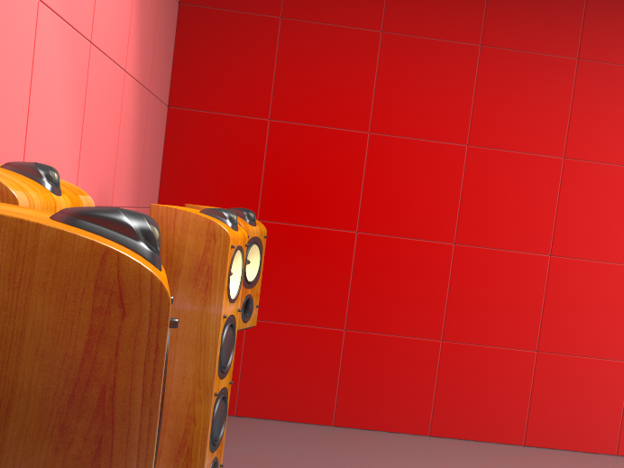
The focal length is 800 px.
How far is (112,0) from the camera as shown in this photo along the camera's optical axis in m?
2.68

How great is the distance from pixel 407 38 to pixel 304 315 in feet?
4.82

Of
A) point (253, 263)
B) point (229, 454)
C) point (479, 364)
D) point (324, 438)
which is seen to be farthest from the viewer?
point (479, 364)

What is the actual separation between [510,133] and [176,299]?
2.41 m

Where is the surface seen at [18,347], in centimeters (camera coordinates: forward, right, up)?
(70, -25, -10)

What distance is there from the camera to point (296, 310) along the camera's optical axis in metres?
4.02

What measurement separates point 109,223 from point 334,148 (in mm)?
3273

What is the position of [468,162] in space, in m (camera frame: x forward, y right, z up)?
(4.02, 0.79, 0.36)

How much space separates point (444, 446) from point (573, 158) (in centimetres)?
160

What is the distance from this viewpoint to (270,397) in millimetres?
4036

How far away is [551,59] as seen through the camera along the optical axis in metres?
4.02

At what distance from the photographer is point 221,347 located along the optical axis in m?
2.18

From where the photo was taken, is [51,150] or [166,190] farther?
[166,190]

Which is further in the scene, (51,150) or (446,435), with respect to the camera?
(446,435)

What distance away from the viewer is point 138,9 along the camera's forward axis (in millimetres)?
3089

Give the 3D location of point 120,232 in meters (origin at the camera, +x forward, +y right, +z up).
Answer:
(0.78, -0.18, 0.00)

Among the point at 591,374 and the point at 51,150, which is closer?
the point at 51,150

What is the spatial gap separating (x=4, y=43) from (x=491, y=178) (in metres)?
2.74

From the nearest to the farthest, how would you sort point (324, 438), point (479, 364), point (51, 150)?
point (51, 150), point (324, 438), point (479, 364)

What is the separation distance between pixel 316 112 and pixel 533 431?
198 centimetres

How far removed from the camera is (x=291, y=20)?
157 inches

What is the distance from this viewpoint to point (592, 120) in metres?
4.03

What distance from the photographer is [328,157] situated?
4008mm
